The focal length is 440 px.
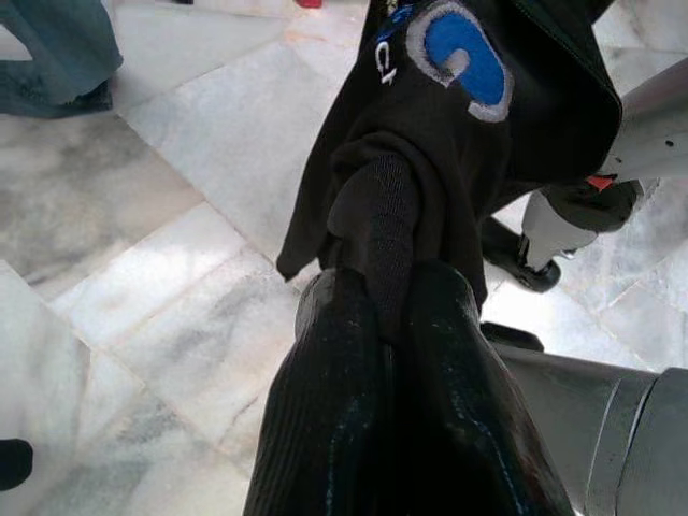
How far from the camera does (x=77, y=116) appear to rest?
0.734 meters

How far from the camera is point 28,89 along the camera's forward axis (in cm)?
66.4

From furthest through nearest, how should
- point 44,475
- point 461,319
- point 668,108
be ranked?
point 44,475
point 668,108
point 461,319

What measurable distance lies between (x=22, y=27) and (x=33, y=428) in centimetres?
52.7

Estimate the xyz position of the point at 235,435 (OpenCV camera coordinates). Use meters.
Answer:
(-0.162, 0.264, 0.643)

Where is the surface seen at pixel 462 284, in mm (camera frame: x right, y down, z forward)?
(21, 5, 78)

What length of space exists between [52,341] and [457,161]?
28.71 inches

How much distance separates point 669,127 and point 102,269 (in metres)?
0.728

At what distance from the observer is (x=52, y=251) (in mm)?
679

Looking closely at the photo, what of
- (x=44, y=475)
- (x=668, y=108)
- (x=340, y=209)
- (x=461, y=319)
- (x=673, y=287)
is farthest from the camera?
(x=673, y=287)

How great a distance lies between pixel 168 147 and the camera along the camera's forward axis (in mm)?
734

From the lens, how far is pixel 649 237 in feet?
2.545

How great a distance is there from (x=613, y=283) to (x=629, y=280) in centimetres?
3.2

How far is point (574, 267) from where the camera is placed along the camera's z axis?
0.751 meters

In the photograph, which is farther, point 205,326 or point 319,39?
point 319,39

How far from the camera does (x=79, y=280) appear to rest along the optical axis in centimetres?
67.2

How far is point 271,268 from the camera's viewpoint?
2.303 ft

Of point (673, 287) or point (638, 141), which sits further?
point (673, 287)

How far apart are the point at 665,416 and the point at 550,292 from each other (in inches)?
23.70

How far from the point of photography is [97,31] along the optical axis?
0.550m

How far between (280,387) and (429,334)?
23mm

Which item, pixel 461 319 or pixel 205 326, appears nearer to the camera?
pixel 461 319

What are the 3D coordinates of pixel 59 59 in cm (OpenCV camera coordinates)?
(-35.8, -25.1, 53.8)
